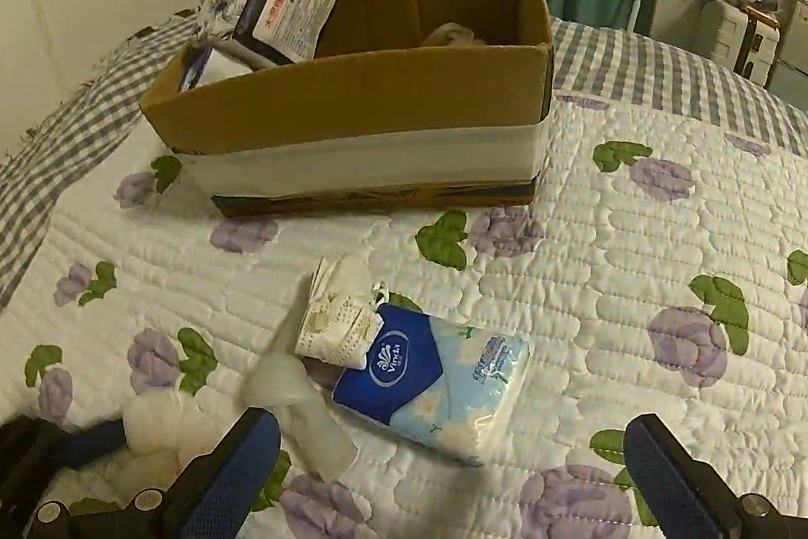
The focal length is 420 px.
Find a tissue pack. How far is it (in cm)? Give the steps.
Position in the image: (440, 383)
Edges: (407, 437), (454, 323)
Apparent size = √((454 - 407)² + (437 - 323)²) = 123 px
Actual size ≈ 5.1 cm
Depth = focal length × actual size / apparent size = 420 × 5.1 / 123 = 17.4 cm
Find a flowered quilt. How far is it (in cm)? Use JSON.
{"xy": [728, 286], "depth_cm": 19.6}
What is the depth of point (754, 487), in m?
0.140
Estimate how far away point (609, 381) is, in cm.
18.4
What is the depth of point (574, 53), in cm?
35.4
